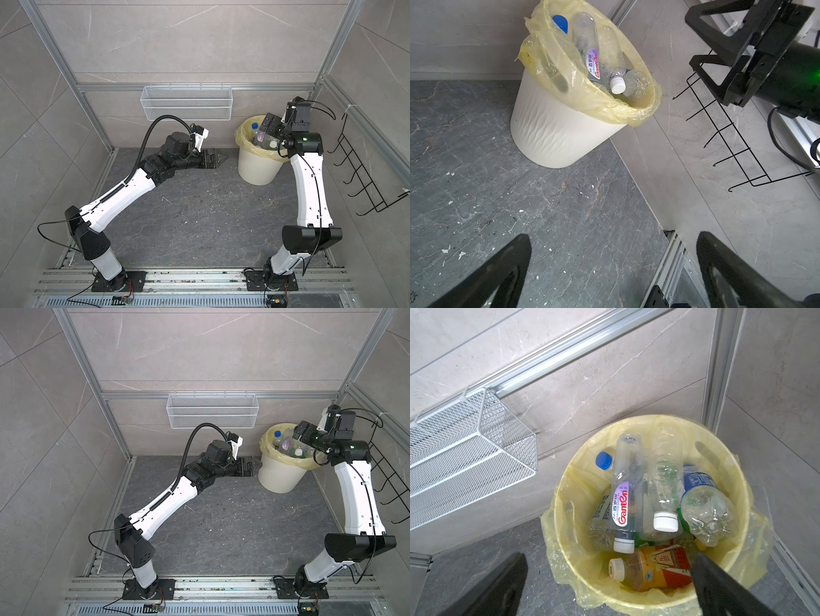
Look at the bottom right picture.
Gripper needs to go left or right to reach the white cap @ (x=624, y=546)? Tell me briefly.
Right, judging by the image.
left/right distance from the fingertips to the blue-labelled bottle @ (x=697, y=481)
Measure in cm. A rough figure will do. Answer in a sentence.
I'd say 13cm right.
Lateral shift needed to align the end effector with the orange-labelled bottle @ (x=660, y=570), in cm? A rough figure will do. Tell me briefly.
Looks like 8cm right.
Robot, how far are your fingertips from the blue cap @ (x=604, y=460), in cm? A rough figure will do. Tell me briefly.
approx 25cm
